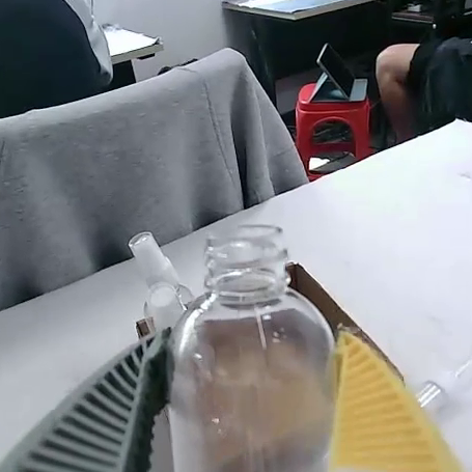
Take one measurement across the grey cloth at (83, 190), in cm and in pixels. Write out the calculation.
True span: about 18.9 cm
Endpoints: (51, 108), (112, 264)
Span in the image = sqrt((112 - 51)^2 + (264 - 108)^2) = 168 px
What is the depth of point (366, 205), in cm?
57.1
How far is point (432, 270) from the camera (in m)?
0.467
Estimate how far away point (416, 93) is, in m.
1.457
